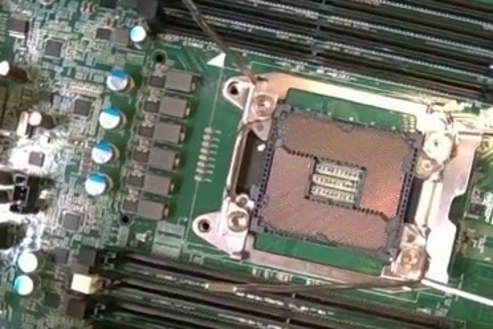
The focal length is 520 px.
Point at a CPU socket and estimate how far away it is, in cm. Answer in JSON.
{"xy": [365, 189], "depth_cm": 20.8}
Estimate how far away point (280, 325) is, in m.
0.209
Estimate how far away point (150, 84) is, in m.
0.210
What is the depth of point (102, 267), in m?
0.209
